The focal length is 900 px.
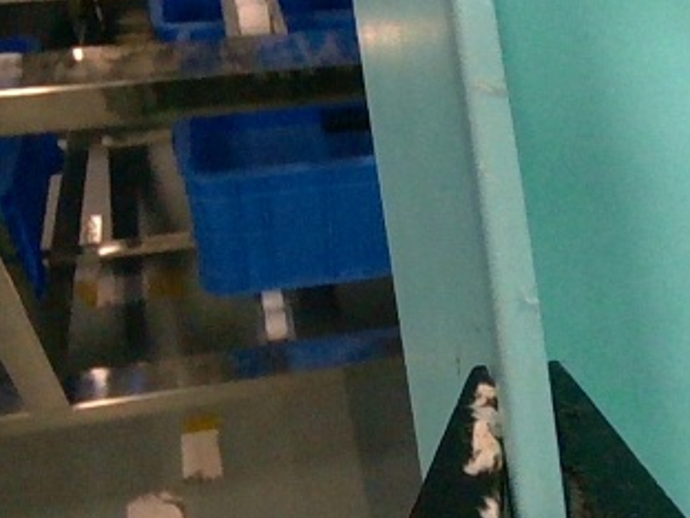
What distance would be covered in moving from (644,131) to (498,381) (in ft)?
0.433

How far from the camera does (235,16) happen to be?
0.650 meters

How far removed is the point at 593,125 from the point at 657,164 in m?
0.017

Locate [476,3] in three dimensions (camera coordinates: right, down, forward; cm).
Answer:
(1.2, -2.3, 7.9)

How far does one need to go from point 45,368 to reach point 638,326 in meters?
0.701

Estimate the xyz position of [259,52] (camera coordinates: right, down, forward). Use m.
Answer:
(-0.057, -0.138, 0.593)

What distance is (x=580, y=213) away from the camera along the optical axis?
0.191m

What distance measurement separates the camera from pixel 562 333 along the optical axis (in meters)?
0.186

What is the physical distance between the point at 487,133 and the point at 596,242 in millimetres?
119

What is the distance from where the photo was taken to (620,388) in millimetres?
186

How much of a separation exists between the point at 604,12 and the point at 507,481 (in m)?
0.149

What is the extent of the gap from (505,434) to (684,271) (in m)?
0.128

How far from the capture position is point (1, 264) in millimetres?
692

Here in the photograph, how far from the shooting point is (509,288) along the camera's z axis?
0.272 feet

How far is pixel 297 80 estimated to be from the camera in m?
0.592

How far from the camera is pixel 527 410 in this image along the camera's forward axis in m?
0.080

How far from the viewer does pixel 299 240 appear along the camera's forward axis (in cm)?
90.2

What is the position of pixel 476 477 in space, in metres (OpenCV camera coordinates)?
(0.011, 0.018, 0.076)
